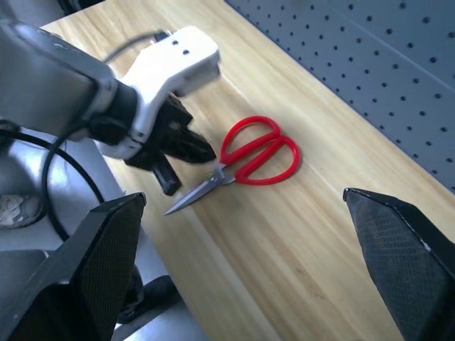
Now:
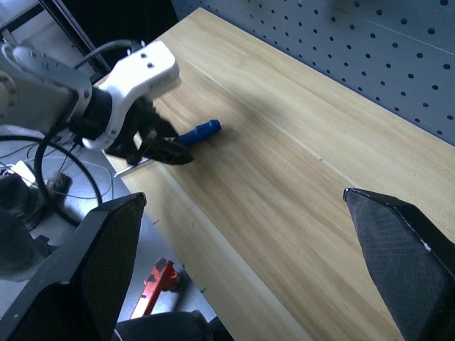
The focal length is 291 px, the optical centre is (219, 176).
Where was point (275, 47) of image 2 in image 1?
[246, 19]
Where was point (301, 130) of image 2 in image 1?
[254, 94]
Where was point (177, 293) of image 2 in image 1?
hidden
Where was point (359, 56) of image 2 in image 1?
[314, 35]
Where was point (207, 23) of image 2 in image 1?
out of view
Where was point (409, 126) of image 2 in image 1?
[344, 106]
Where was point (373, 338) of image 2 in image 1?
[279, 267]
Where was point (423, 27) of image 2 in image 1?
[364, 14]
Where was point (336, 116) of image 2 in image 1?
[286, 87]
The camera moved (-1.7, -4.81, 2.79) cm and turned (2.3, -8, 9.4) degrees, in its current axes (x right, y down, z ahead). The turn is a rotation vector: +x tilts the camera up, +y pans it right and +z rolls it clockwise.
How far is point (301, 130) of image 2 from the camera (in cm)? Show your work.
Same point in image 1: (254, 94)
Lens distortion: small
With the camera's turn undone = (254, 94) rotated by (-2.3, 8, -9.4) degrees = (282, 97)
Disparity in y = 97 - 130 = -33 px
Pixels from centre = 97 - 176 = -79 px
Depth = (focal length · move down - pixels from centre · move ahead) / disparity = (291 · (-4.81) - (-79) · 2.79) / (-33) = (-1399.71 - (-220.41)) / (-33) = -1179.3 / (-33) = 35.7 cm
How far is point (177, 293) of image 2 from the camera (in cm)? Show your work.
Same point in image 1: hidden, so can't triangulate
Depth by eye ≈ 97.0 cm
